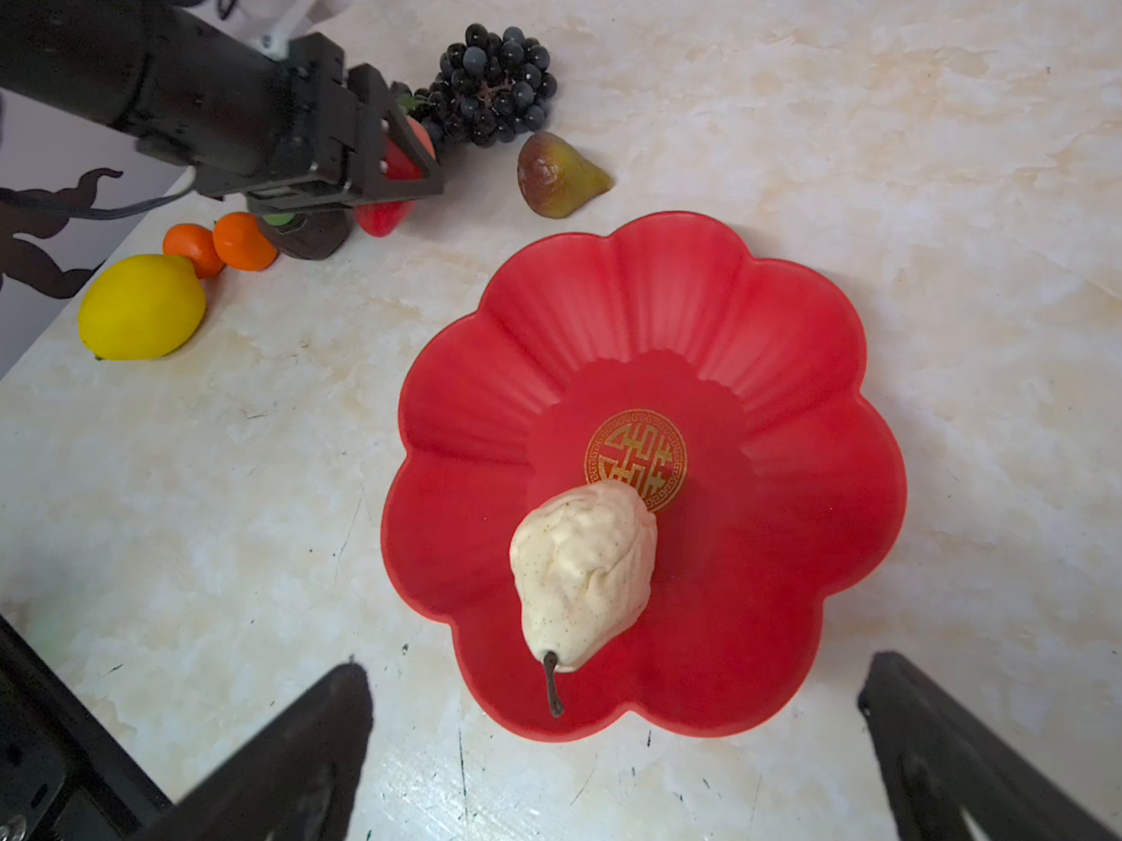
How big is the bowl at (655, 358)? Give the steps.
Real size ≈ 24.6 cm
Edges: (392, 483), (903, 467)
Size in pixels = √((903 − 392)² + (483 − 467)²) = 511 px
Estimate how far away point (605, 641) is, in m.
0.21
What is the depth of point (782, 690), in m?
0.20
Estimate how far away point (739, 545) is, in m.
0.26
